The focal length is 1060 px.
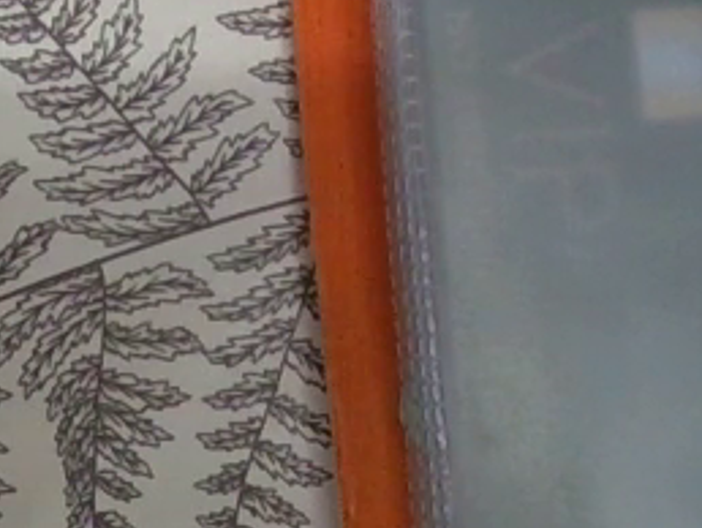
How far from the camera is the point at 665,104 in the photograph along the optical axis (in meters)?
0.111

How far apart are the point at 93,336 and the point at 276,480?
22 millimetres

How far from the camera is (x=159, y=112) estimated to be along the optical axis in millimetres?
101

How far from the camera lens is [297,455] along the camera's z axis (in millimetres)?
103

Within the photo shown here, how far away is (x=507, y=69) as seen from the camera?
0.348 ft

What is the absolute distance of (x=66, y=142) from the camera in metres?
0.098

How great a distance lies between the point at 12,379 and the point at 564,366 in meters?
0.052

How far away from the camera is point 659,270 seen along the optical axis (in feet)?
0.359

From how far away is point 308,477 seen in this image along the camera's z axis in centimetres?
10.4

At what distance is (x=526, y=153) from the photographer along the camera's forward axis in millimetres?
106

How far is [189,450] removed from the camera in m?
0.100

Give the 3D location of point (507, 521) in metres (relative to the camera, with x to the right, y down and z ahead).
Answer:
(0.014, 0.024, 0.104)

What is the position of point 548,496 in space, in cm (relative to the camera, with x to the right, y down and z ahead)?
(1.8, 2.2, 10.5)

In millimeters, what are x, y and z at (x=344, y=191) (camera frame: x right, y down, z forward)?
(-1, -7, 104)

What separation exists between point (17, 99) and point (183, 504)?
42mm

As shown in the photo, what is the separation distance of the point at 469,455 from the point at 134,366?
3.3 centimetres

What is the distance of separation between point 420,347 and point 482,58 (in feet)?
0.093
